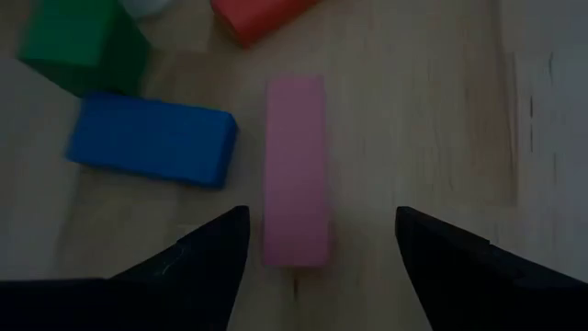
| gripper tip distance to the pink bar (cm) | 2.0 |
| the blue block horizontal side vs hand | left |
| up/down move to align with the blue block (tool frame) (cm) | up by 2.6 |
